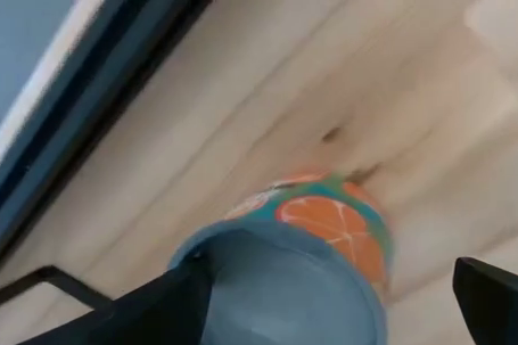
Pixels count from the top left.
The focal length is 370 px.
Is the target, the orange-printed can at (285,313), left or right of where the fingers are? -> Left.
